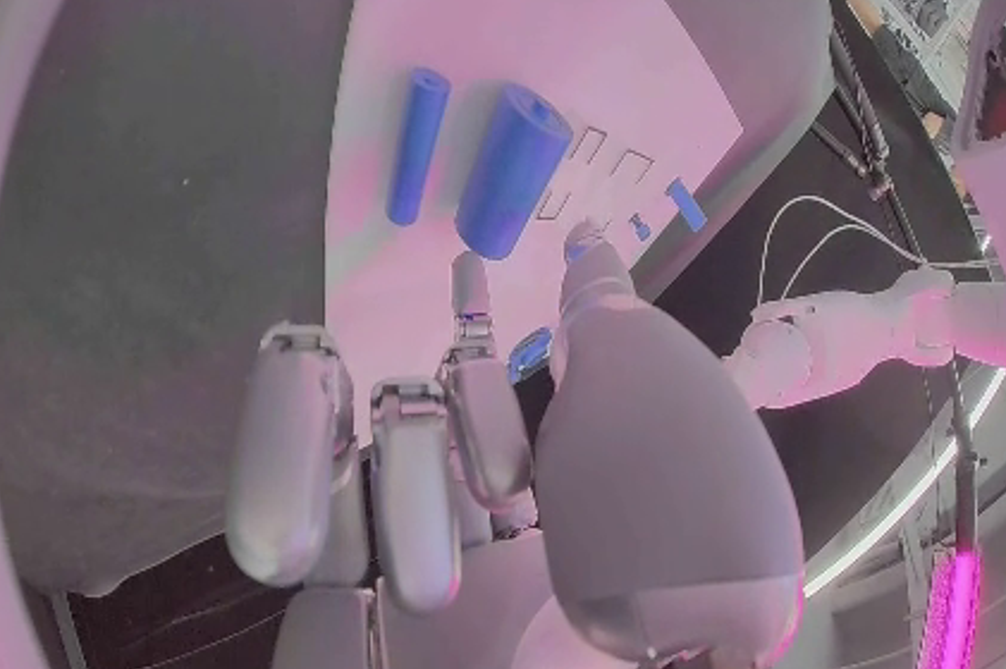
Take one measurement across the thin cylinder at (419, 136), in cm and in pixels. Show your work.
Real span ≈ 4.9 cm
Opposite edges: (402, 226), (432, 73)
Apparent span = √((432 − 402)² + (226 − 73)²) = 156 px
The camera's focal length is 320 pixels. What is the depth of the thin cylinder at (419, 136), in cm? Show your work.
Depth = focal length × real span ÷ apparent span = 320 × 4.9 ÷ 156 = 10.1 cm
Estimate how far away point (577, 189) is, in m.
0.184
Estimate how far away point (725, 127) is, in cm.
26.5
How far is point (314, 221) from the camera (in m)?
0.111
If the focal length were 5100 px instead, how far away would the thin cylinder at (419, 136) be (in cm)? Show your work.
Depth = focal length × real span ÷ apparent span = 5100 × 4.9 ÷ 156 = 160.2 cm
